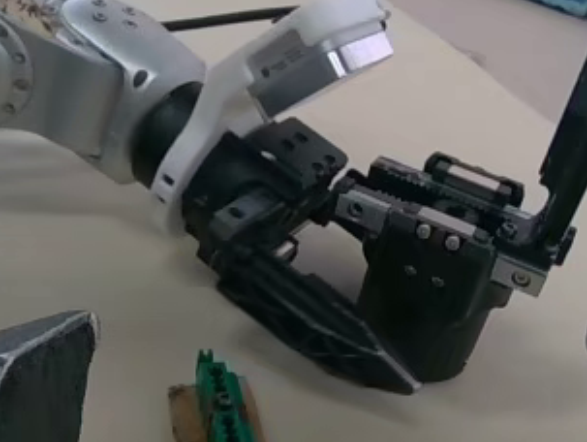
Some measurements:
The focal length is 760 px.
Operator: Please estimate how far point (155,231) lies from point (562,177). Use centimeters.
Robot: I'd say 16.4 centimeters.
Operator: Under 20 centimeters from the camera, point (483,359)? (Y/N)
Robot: N
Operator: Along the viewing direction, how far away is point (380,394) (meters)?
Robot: That's 0.260 meters.
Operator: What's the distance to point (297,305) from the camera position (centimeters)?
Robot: Roughly 25.9 centimeters from the viewpoint.
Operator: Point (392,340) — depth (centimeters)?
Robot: Estimated at 26.5 centimeters.
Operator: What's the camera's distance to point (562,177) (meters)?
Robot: 0.232 meters.
